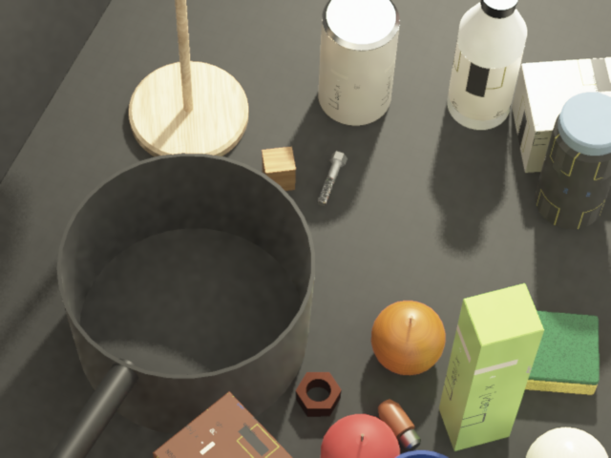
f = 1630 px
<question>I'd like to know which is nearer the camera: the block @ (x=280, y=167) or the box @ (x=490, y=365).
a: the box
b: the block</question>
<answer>a</answer>
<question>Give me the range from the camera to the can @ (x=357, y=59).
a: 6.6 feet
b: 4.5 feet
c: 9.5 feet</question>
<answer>b</answer>
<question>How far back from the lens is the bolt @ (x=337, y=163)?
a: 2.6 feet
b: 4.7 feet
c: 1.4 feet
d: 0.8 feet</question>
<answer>b</answer>
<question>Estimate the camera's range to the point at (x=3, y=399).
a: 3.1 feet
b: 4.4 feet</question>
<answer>b</answer>
